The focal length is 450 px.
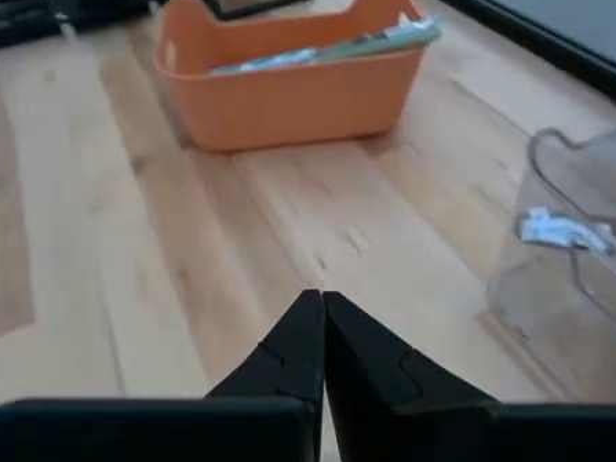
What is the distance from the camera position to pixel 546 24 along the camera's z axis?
0.462m

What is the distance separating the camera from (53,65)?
48.0 cm

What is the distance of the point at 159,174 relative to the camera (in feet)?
1.172

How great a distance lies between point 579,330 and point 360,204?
0.154 m

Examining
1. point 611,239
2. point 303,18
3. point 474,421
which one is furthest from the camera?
point 303,18

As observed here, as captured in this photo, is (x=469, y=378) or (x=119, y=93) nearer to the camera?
(x=469, y=378)

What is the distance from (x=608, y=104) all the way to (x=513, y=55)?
10.2 centimetres

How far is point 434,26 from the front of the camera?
314 millimetres

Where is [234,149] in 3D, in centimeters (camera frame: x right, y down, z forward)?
(-6.0, -6.7, 36.5)

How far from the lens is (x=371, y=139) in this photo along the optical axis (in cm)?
37.9

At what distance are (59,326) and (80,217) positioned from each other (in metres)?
0.093

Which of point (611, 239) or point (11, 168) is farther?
point (11, 168)

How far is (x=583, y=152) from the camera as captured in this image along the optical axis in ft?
0.805

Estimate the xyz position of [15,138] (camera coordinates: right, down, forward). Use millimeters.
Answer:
(-268, -85, 395)

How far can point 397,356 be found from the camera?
0.236 ft

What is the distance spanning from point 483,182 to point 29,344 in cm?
32.8

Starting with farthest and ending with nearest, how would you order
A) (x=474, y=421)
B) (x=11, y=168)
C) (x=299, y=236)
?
1. (x=11, y=168)
2. (x=299, y=236)
3. (x=474, y=421)

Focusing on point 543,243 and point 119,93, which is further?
point 119,93

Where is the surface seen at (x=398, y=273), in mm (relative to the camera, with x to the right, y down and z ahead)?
(58, 27, 291)

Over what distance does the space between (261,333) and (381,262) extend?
0.298ft

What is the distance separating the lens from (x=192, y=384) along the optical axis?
0.246 m

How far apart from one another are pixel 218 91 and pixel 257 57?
0.136 metres

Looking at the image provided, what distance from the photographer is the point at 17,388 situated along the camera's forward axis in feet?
0.801
